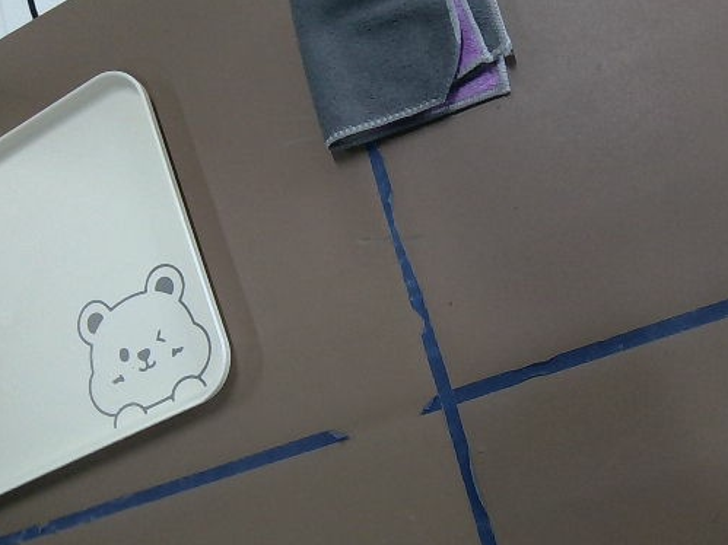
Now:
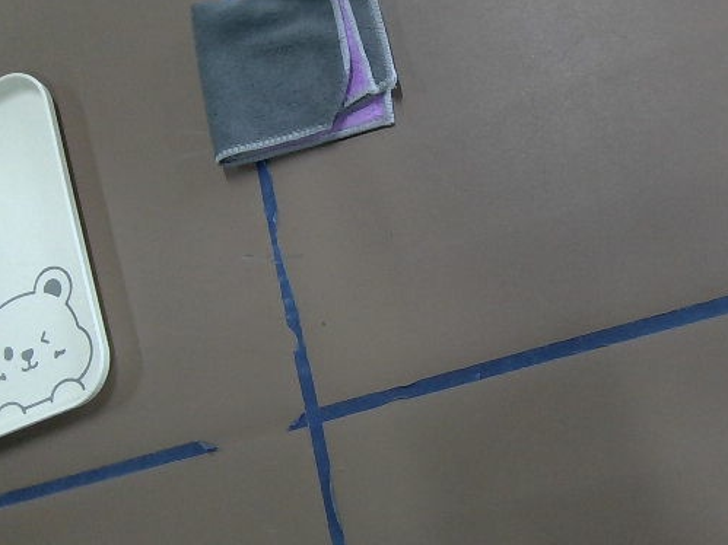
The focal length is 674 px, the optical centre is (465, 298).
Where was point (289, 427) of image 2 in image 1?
[422, 411]
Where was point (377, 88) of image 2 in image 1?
[490, 56]
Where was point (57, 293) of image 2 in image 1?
[170, 291]
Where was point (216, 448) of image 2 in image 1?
[347, 436]
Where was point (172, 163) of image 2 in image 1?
[278, 151]
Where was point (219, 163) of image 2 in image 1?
[329, 147]
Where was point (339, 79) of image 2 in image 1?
[450, 50]
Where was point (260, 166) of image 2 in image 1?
[370, 148]
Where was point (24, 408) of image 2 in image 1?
[144, 408]
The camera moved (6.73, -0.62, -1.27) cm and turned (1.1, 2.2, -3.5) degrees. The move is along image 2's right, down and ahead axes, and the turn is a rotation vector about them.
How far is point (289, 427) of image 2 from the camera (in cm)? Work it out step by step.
Match in image 1: (422, 411)
Lens distortion: small
Without the rotation = (422, 411) rotated by (-1.1, -2.2, 3.5) degrees = (388, 421)
Shift in x = 388 - 289 = 99 px
Pixels from centre = 388 - 465 = -77 px
Depth = (focal length * move right - pixels from centre * move ahead) / shift = (674 * 6.73 - (-77) * (-1.27)) / 99 = (4536.02 - 97.79) / 99 = 4438.23 / 99 = 44.8 cm
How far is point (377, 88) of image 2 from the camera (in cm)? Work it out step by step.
Match in image 1: (490, 56)
Lens distortion: small
Without the rotation = (490, 56) rotated by (-1.1, -2.2, 3.5) degrees = (478, 72)
Shift in x = 478 - 377 = 101 px
Pixels from centre = 478 - 465 = 13 px
Depth = (focal length * move right - pixels from centre * move ahead) / shift = (674 * 6.73 - 13 * (-1.27)) / 101 = (4536.02 - (-16.51)) / 101 = 4552.53 / 101 = 45.1 cm
